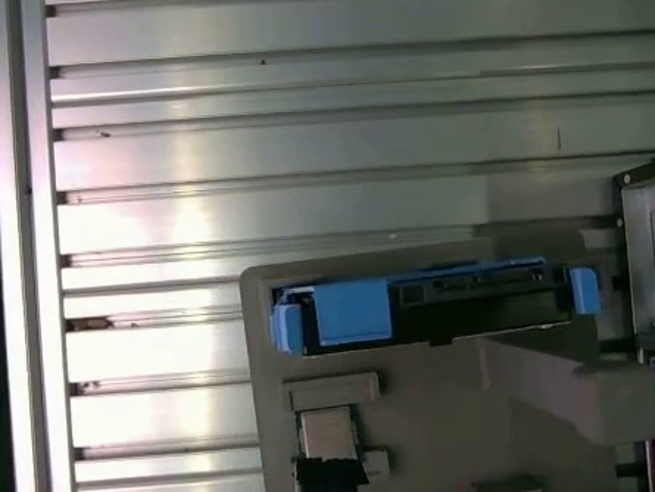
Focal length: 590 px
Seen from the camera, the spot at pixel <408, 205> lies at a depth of 37.7cm.
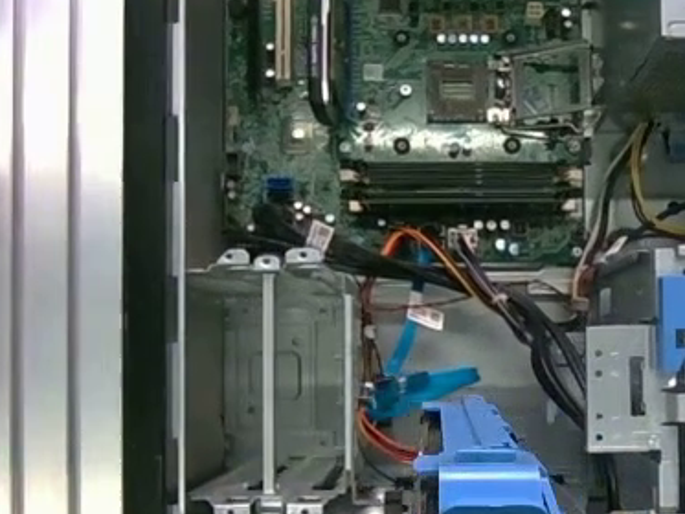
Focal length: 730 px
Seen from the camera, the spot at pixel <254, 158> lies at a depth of 51.7cm.
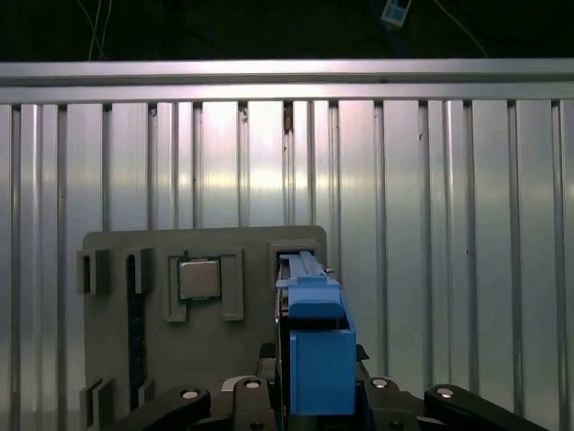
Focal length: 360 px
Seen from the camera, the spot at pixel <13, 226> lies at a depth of 31.5cm.
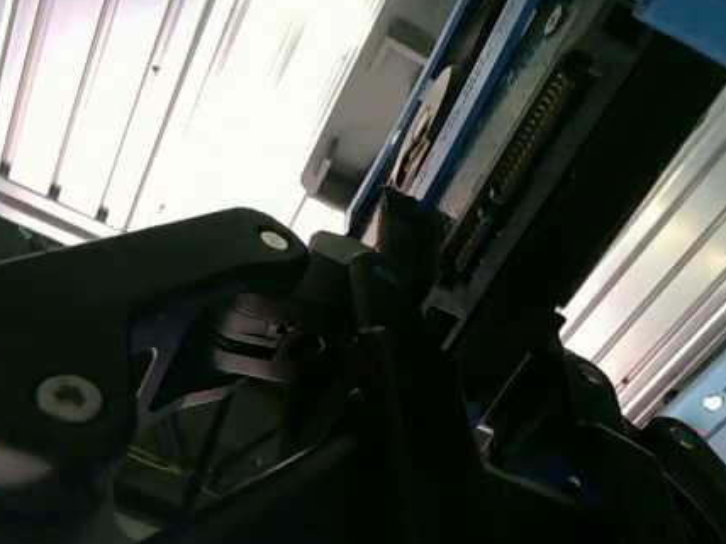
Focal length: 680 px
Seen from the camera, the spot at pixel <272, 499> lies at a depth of 7.2cm.
